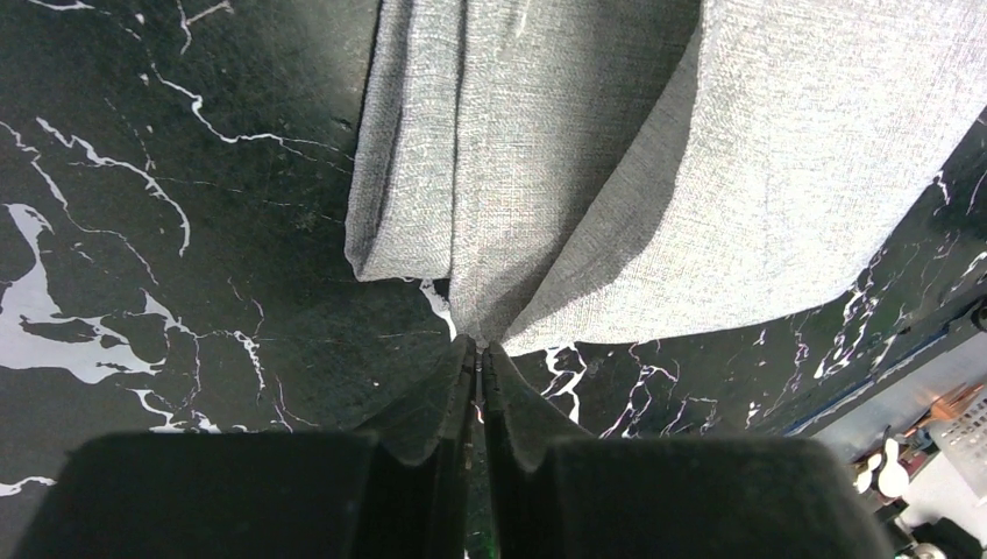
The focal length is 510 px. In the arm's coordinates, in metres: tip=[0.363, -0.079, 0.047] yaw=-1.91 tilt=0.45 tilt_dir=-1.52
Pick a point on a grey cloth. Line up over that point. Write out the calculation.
Grey cloth: at (652, 168)
Going straight down, the gripper lands at: (447, 295)
Error right in the picture ≈ 0.060 m
Error up in the picture ≈ 0.040 m
Picture right, in the arm's axes = (cos(yaw), sin(yaw)) = (cos(-1.91), sin(-1.91)) = (-0.333, -0.943)
Picture up, in the arm's axes = (-sin(yaw), cos(yaw)) = (0.943, -0.333)
Move = error right × picture right + error up × picture up = 0.060 × (-0.333, -0.943) + 0.040 × (0.943, -0.333) = (0.018, -0.070) m
New position = tip + move = (0.363, -0.079) + (0.018, -0.070) = (0.381, -0.149) m
Distance to move = √(0.018² + (-0.070)²) = 0.072 m
Lined up before moving (within 0.02 m)? 0.072 ≥ 0.02, so no
